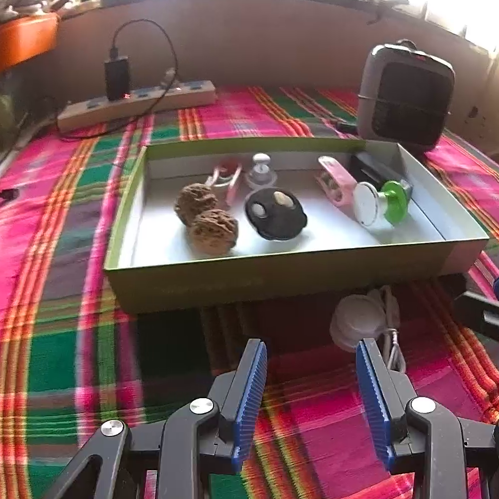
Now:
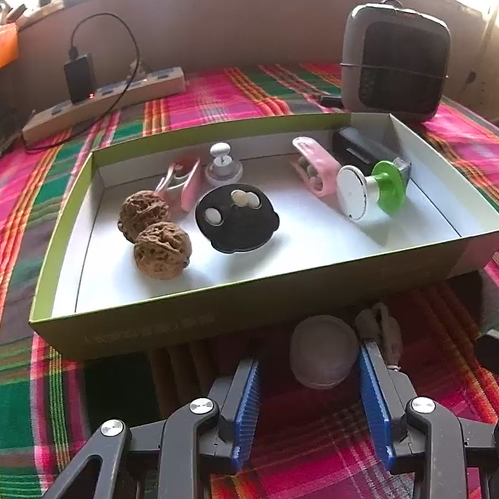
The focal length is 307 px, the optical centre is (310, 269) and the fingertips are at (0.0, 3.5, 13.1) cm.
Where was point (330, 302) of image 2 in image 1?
[348, 281]
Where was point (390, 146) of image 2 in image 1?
[397, 170]
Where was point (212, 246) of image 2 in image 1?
[257, 232]
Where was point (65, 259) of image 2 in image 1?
[127, 229]
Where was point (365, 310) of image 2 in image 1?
[374, 289]
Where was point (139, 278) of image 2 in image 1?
[193, 252]
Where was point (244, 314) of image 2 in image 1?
[285, 282]
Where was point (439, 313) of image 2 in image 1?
[430, 300]
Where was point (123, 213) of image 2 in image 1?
[182, 198]
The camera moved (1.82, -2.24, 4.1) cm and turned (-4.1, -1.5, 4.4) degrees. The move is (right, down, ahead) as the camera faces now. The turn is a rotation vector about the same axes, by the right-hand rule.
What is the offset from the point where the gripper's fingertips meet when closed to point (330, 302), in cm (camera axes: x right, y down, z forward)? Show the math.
Match in image 1: (348, 281)
Lens distortion: small
With the camera's turn undone = (348, 281) rotated by (4.1, 1.5, -4.4) degrees = (356, 256)
Disparity in y = 256 − 302 = -46 px
Pixels from centre = 256 − 269 = -13 px
Depth = (focal length × move down − pixels from centre × move ahead) / disparity = (307 × (-2.24) − (-13) × 4.1) / (-46) = (-687.68 − (-53.3)) / (-46) = -634.38 / (-46) = 13.8 cm
Right of the camera = (x − centre x) × depth / focal length = (330 − 310) × 13.8 / 307 = 0.9 cm
Down from the camera = (y − centre y) × depth / focal length = (302 − 269) × 13.8 / 307 = 1.5 cm
From the fingertips = (right, down, depth) − fingertips = (0.9, 1.5, 13.8) − (0.0, 3.5, 13.1) = (0.9, -2.0, 0.7) cm
If I closed now, would that point be between the fingertips? maybe
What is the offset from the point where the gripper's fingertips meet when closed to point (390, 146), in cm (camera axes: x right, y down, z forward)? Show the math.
Match in image 1: (397, 170)
Lens distortion: too large to triangulate
Depth by eye ≈ 23.8 cm
Right of the camera ≈ 6.7 cm
Down from the camera ≈ -10.4 cm
From the fingertips = (right, down, depth) − fingertips = (6.7, -10.4, 23.8) − (0.0, 3.5, 13.1) = (6.7, -13.9, 10.7) cm
If I closed now, would that point be between the fingertips? no
